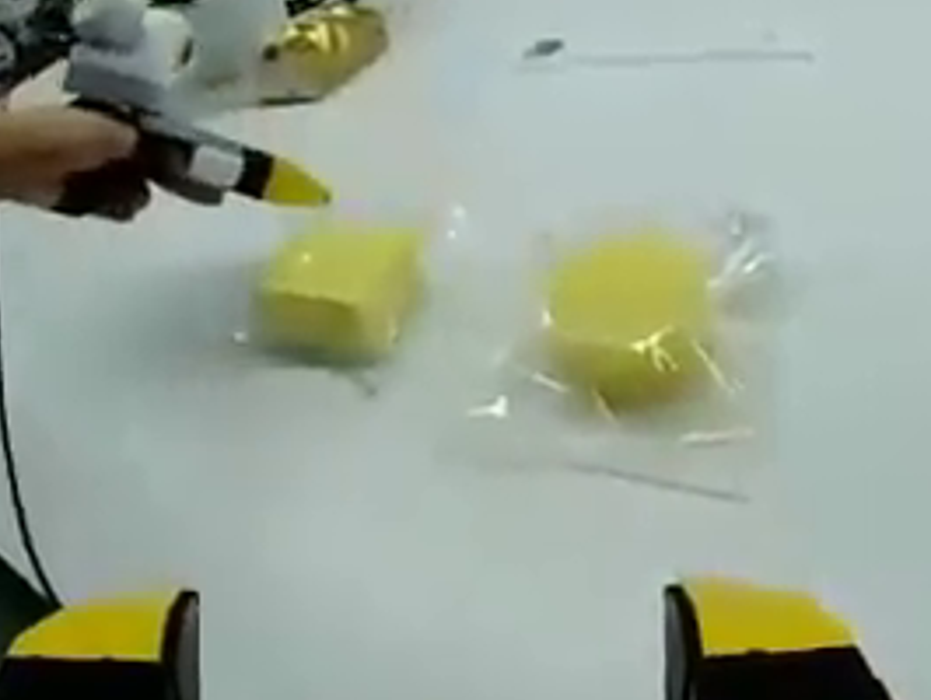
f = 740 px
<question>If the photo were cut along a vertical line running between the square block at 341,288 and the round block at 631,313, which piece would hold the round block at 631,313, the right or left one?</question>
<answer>right</answer>
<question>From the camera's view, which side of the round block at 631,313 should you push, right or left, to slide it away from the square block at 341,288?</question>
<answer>left</answer>
